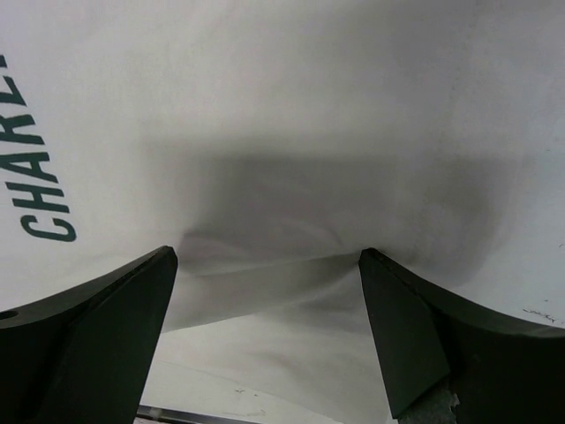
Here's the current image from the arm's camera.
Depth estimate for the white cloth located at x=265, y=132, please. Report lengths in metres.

Its depth is about 0.122m.

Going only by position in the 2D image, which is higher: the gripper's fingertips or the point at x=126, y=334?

The gripper's fingertips are higher in the 2D image.

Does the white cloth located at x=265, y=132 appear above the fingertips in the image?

Yes.

